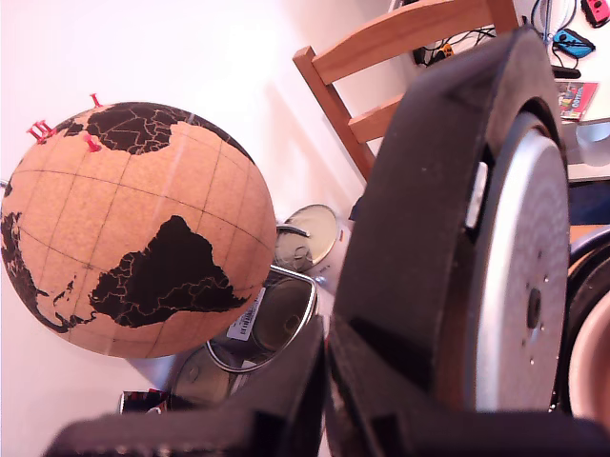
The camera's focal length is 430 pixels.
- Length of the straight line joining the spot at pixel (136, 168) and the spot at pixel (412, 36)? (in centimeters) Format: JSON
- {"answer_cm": 41.7}
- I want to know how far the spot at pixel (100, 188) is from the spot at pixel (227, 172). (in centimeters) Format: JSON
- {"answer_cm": 9.2}
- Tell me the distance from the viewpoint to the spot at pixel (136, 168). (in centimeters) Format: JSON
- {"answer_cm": 30.6}
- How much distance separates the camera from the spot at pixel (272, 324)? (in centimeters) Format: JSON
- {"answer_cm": 49.9}
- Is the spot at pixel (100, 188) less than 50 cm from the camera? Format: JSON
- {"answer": true}
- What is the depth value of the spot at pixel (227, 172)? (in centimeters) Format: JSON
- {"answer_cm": 34.3}
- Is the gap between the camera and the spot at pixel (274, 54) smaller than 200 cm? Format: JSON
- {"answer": true}
